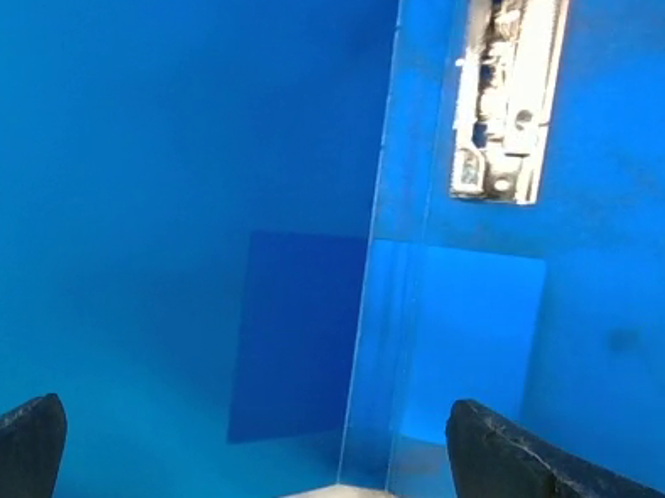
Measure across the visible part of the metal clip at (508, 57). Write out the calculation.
True span ≈ 2.9 cm
Edges: (465, 50), (555, 65)
Apparent span = √((555 - 465)² + (65 - 50)²) = 91 px
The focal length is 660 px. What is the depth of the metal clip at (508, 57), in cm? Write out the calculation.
Depth = focal length × true span / apparent span = 660 × 2.9 / 91 = 21.0 cm
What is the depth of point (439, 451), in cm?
24.3
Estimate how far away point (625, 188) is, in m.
0.214
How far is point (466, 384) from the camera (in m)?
0.237
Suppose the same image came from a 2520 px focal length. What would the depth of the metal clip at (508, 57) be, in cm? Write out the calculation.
Depth = focal length × true span / apparent span = 2520 × 2.9 / 91 = 80.3 cm
